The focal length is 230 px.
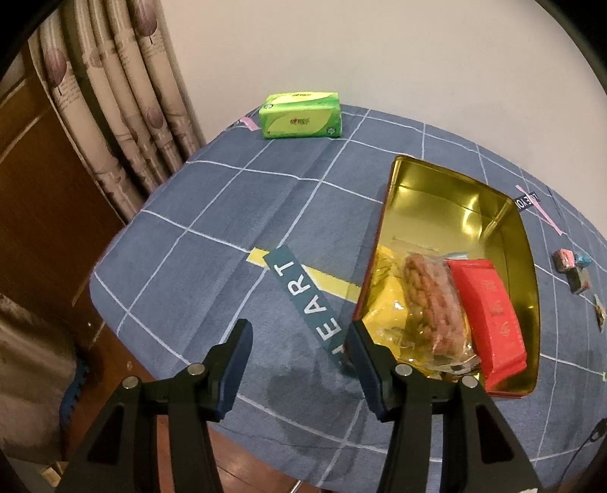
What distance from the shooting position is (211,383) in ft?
0.22

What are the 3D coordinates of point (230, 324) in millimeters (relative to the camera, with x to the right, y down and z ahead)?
(-61, 56, 196)

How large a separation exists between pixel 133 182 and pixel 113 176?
0.10 metres

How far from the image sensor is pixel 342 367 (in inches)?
6.75

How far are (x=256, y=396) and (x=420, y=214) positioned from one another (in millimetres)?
259

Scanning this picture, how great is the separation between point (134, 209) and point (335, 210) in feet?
2.31

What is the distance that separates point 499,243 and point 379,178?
0.619ft

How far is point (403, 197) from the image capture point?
0.869 ft

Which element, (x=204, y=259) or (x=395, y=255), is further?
(x=204, y=259)

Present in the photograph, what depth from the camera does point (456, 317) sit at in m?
0.13

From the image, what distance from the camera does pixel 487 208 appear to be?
230 mm

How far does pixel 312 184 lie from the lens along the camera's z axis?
0.941 feet

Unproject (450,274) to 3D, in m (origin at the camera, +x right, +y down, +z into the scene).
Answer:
(0.114, 0.010, 0.150)

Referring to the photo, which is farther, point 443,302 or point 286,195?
point 286,195

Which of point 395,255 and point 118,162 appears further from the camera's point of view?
point 118,162

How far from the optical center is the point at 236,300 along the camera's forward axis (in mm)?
209

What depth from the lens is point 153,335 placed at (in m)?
0.20
